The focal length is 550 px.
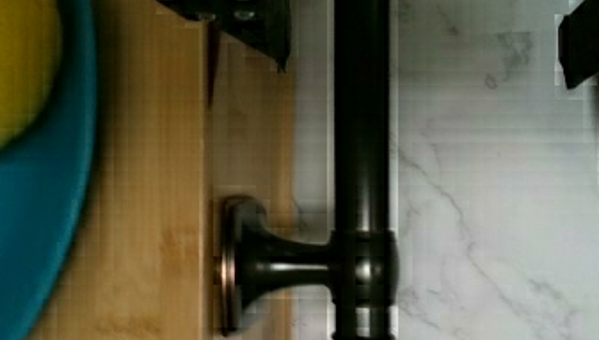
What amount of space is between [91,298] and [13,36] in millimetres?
86

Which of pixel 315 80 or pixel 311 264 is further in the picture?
pixel 315 80

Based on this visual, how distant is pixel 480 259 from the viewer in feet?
0.921

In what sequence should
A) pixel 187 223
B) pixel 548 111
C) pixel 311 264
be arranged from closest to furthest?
1. pixel 187 223
2. pixel 311 264
3. pixel 548 111

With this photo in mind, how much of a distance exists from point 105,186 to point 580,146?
0.224 meters

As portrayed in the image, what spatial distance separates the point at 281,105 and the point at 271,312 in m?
0.102

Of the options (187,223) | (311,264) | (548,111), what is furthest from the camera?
(548,111)

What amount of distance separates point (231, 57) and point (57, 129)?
0.071 meters

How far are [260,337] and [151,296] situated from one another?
7.9 centimetres

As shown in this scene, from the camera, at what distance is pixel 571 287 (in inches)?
10.65

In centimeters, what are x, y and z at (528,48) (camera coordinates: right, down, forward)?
(11.7, -6.2, 28.0)

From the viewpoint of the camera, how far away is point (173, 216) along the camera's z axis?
0.176m

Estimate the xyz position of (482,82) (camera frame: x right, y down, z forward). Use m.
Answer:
(0.095, -0.045, 0.285)

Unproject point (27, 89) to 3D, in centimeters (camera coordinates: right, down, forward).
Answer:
(-7.3, -2.2, 15.1)

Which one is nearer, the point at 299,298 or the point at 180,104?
the point at 180,104

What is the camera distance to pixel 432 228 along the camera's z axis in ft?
0.941

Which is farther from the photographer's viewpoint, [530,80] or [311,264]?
[530,80]

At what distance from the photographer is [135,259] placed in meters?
0.178

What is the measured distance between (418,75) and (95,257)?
0.189 meters

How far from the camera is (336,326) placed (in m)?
0.206

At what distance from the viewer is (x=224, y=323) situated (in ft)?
0.635

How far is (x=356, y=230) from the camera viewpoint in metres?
0.204

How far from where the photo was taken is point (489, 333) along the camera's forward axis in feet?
0.912
